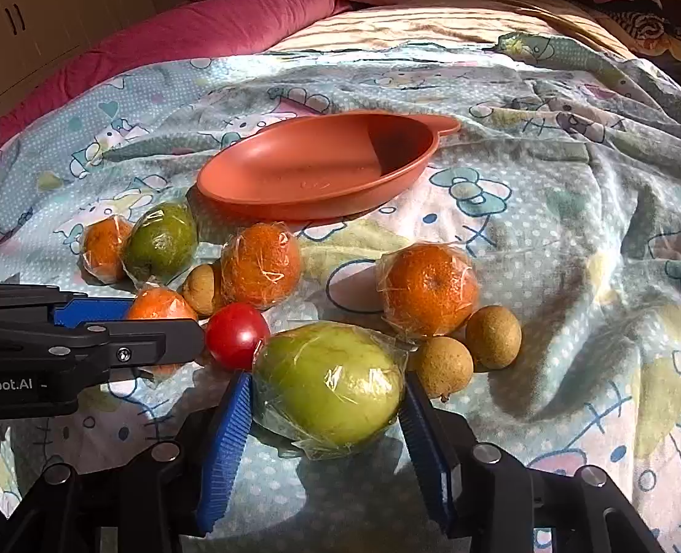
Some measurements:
Along the viewing direction, how far away is point [86, 99]? -> 36.2 centimetres, roughly.
Along the viewing direction, how far away is point [157, 402]? -> 14.5 centimetres, roughly.
Along the viewing direction, how far away is the wrapped green fruit seen at [329, 383]? -> 10.1 centimetres, roughly.
Along the viewing direction, how far away is point [265, 463]? -> 11.5 centimetres, roughly.
Along the viewing direction, how far away is point [489, 228]? -> 17.1 centimetres, roughly.
Along the viewing direction, how far away is point [377, 251]? -> 17.9 centimetres, roughly.
Say which is nearer to the lens: point [217, 292] or point [96, 246]. -> point [217, 292]
